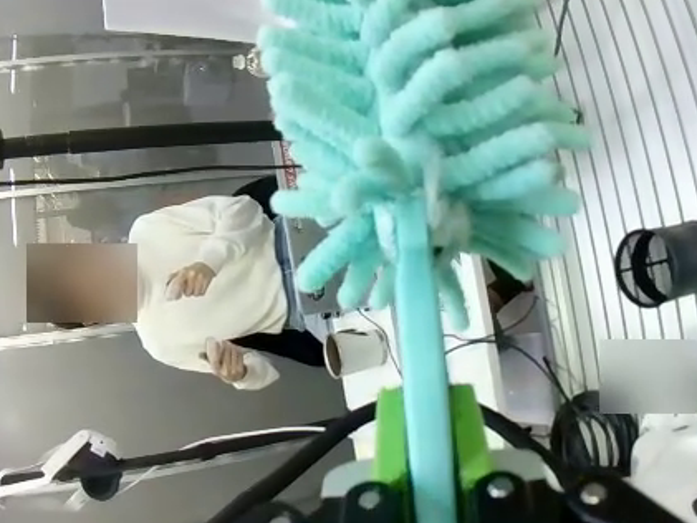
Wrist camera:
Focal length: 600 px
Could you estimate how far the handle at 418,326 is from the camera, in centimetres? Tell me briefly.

The handle at 418,326 has a depth from the camera of 12.8 cm.

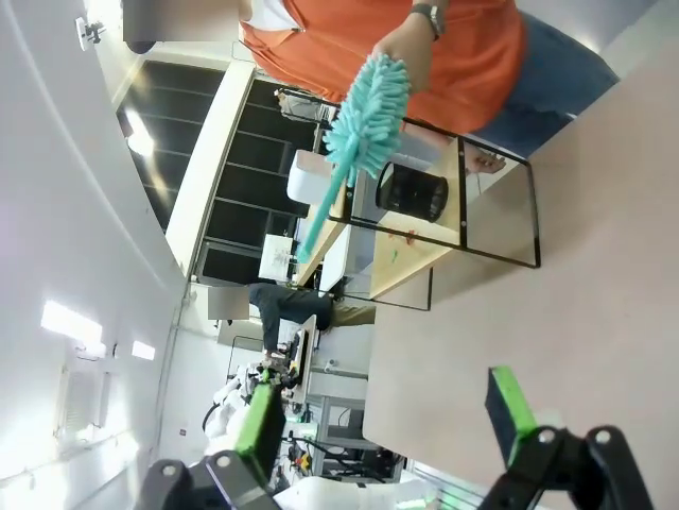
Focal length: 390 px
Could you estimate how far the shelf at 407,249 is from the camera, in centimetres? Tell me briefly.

The shelf at 407,249 has a depth from the camera of 72.3 cm.

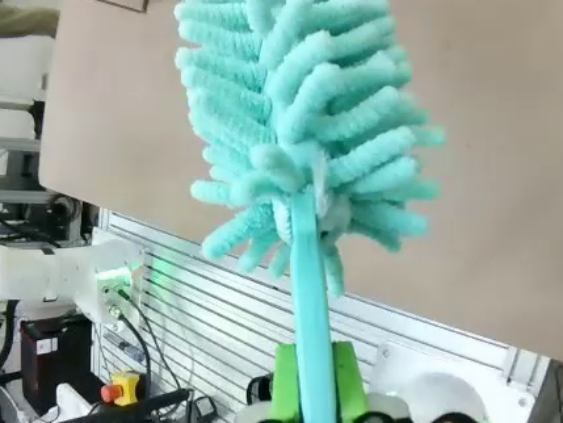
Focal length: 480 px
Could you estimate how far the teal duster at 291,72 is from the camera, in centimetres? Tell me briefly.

The teal duster at 291,72 has a depth from the camera of 14.1 cm.

